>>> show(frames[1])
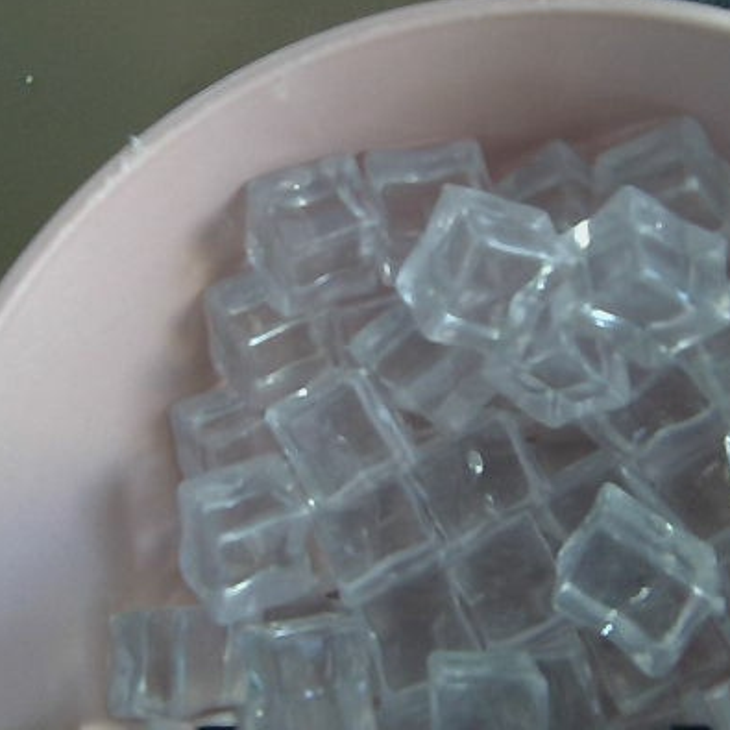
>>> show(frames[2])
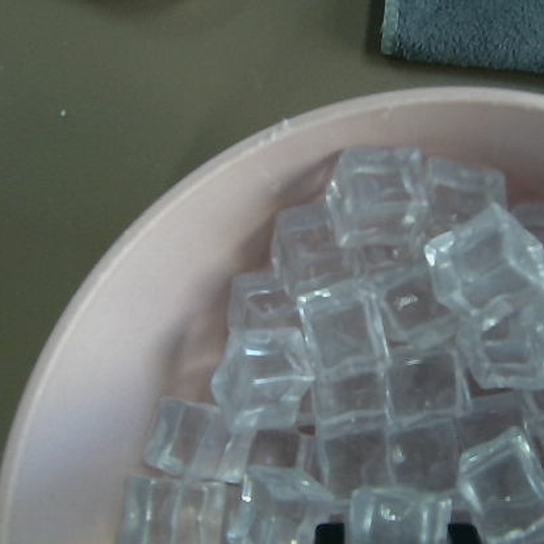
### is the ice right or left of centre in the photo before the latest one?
right

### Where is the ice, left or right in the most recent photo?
right

